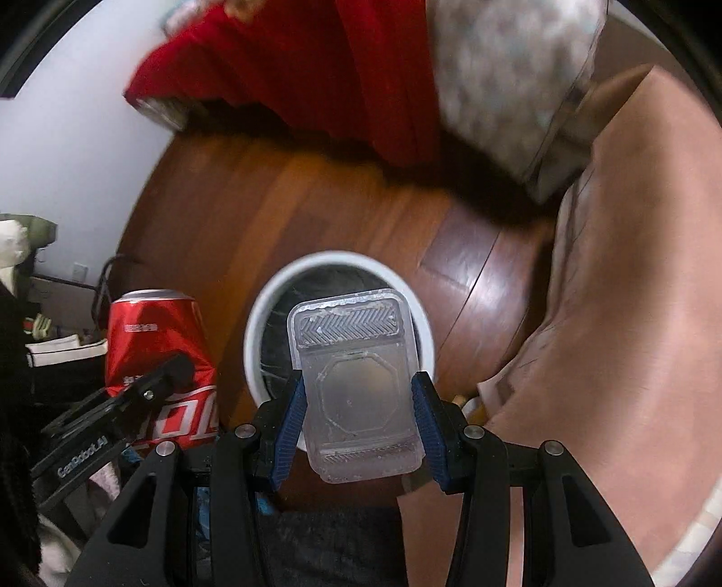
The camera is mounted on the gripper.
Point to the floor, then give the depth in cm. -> 270,203, 71.2 cm
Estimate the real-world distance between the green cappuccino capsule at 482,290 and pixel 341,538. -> I'd need a view that shows the green cappuccino capsule, and this one doesn't.
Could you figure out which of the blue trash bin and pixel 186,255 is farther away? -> I don't see the blue trash bin anywhere in the frame.
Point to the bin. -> 257,325
